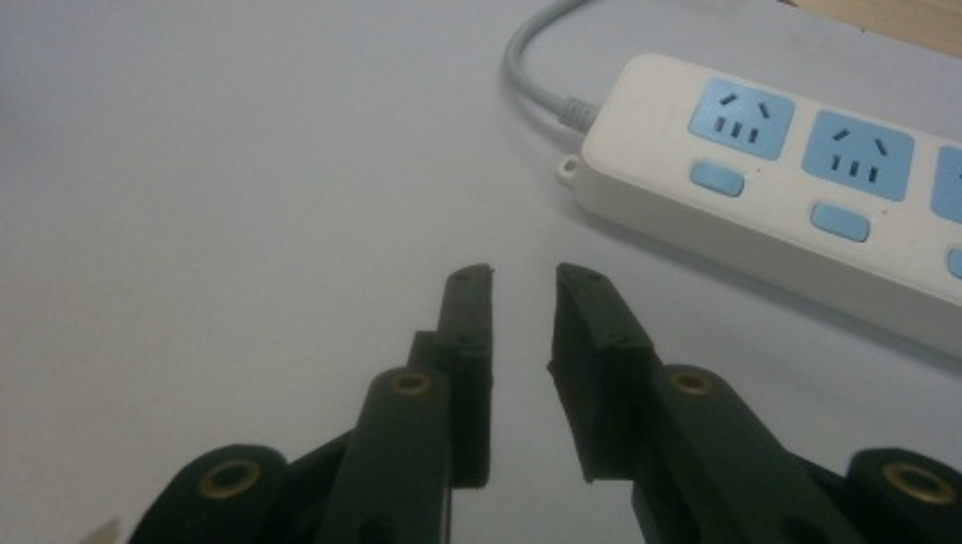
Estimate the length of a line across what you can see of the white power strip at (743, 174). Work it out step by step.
Actual span ≈ 7.3 cm
Edge pixels: (711, 259), (777, 90)
Span in the image = √((777 − 711)² + (259 − 90)²) = 181 px
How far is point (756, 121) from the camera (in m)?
0.187
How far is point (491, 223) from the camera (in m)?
0.207
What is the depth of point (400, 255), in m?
0.202
